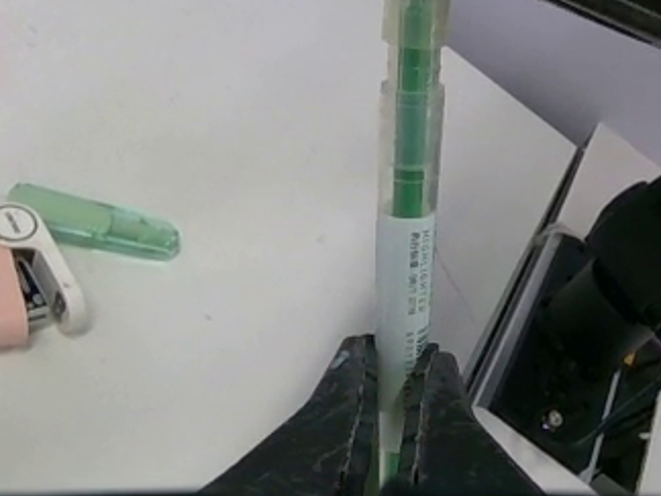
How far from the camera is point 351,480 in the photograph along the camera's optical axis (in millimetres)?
85

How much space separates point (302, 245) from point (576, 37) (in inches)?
14.61

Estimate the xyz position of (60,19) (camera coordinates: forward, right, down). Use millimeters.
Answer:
(527, -166, -142)

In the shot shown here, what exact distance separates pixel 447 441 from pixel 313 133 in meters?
0.478

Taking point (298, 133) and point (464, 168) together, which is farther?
point (464, 168)

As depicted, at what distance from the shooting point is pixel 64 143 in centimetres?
46.4

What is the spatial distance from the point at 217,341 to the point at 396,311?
0.992 feet

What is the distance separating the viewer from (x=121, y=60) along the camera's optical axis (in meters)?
0.527

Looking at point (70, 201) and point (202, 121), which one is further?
point (202, 121)

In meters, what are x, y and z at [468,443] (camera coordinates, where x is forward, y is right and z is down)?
(0.095, 0.017, 0.024)

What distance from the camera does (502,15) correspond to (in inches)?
28.57

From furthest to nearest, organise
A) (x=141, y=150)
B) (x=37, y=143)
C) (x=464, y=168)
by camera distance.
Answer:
(x=464, y=168)
(x=141, y=150)
(x=37, y=143)

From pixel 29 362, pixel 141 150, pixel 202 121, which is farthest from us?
pixel 202 121

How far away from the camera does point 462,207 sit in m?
0.584

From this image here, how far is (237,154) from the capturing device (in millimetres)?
519

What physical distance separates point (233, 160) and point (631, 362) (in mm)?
305

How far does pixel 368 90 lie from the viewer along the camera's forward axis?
24.49 inches

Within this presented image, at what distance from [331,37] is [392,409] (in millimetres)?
555

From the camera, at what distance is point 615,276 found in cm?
45.5

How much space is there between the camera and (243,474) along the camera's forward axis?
0.288 feet

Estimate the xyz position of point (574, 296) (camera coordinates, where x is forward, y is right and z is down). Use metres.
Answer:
(0.494, 0.155, 0.031)

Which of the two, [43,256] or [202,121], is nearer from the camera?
[43,256]

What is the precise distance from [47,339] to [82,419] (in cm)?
4.3
